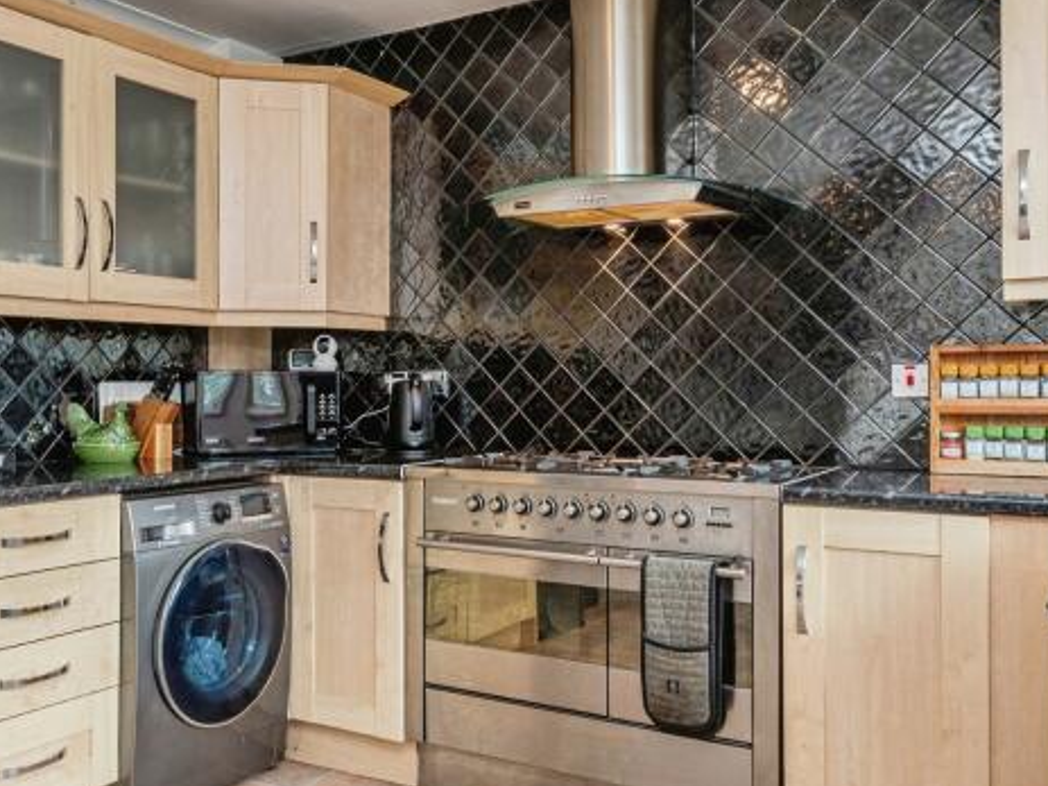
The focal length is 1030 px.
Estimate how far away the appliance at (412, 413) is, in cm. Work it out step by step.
Opposite edges: (412, 371), (412, 455)
True size: about 26.5 cm
Apparent size = 455 - 371 = 84 px
Depth = focal length * true size / apparent size = 1030 * 26.5 / 84 = 324.9 cm
